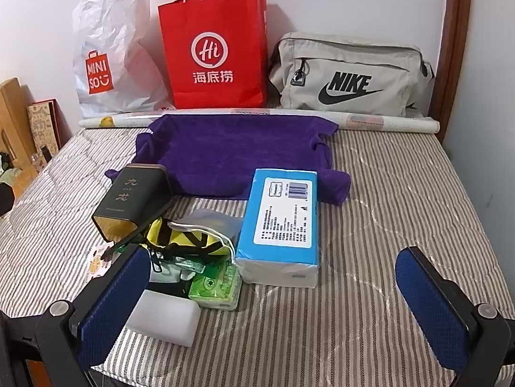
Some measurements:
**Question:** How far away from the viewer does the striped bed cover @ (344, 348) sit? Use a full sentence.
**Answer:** In camera coordinates, the striped bed cover @ (344, 348) has a depth of 263 mm.

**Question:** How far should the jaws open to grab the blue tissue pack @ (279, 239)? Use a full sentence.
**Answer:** From the image, the width of the blue tissue pack @ (279, 239) is estimated at 89 mm.

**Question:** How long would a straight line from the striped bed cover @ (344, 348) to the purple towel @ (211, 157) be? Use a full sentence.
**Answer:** The direct distance between the striped bed cover @ (344, 348) and the purple towel @ (211, 157) works out to 399 mm.

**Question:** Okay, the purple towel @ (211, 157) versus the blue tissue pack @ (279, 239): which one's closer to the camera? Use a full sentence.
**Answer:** Of the purple towel @ (211, 157) and the blue tissue pack @ (279, 239), the lower depth value goes to the blue tissue pack.

